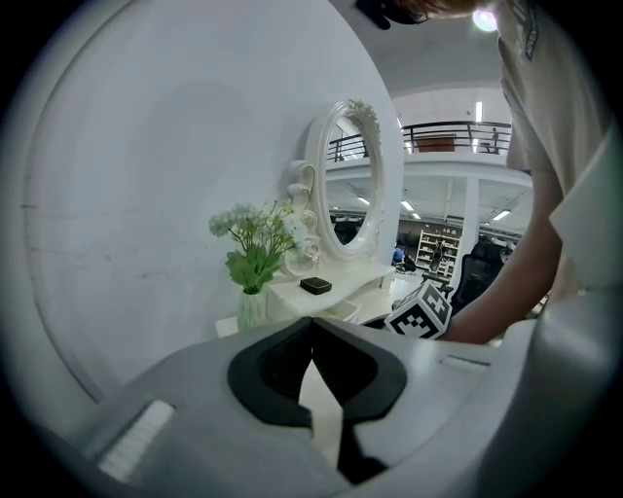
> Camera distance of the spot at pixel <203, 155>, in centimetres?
24.1 centimetres
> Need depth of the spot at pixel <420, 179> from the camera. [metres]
2.682 metres
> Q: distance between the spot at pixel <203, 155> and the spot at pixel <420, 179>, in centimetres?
384.5 centimetres
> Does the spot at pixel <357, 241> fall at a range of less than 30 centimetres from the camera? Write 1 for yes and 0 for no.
0
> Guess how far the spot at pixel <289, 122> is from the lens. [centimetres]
35.2 centimetres
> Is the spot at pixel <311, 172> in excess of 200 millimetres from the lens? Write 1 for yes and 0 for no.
1
